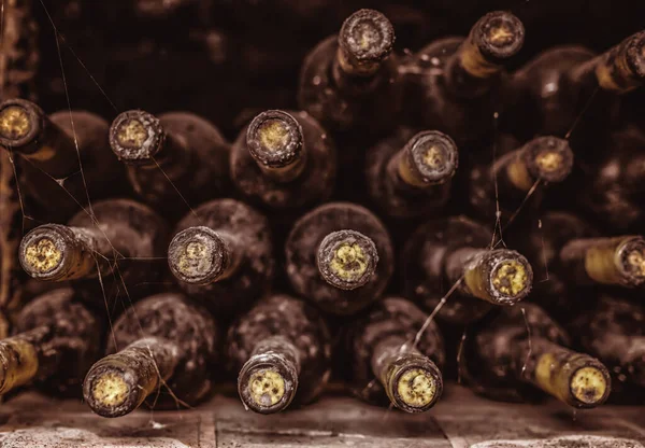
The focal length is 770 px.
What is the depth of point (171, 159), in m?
0.46
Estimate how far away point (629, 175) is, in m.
0.47
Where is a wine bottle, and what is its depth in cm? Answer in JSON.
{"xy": [99, 248], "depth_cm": 43.9}
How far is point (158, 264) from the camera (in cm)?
48.2
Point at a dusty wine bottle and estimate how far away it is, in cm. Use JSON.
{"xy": [530, 361], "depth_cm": 45.1}
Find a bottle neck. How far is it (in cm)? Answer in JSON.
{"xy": [130, 376], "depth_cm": 38.9}
